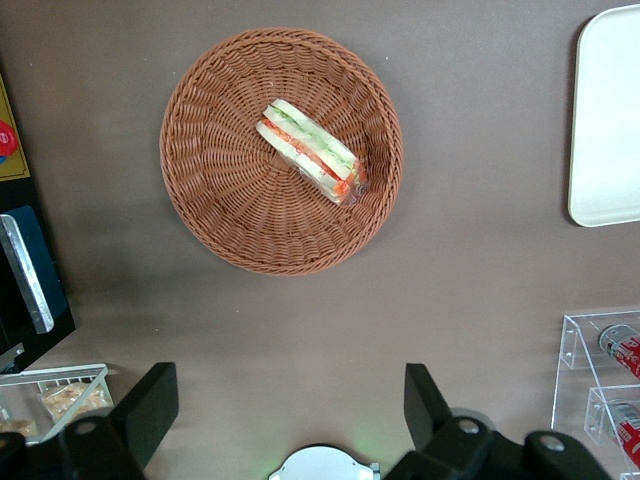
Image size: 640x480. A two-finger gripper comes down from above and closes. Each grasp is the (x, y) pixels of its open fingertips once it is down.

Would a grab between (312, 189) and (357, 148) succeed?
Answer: Yes

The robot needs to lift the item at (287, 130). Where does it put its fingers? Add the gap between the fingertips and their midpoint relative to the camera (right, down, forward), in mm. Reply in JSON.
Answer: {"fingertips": [[293, 185], [345, 123]], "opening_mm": 89, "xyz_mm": [-4, -99, 427]}

